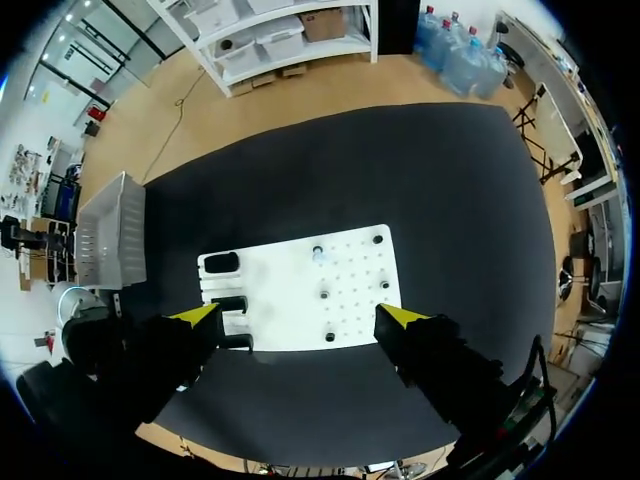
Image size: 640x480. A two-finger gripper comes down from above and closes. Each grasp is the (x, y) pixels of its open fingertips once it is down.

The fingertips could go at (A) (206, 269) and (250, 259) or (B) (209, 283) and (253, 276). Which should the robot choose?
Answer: A

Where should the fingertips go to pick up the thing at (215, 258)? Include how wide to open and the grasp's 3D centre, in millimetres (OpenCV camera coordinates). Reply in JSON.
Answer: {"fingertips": [[225, 247], [229, 279]], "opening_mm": 49, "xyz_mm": [-119, 45, 298]}

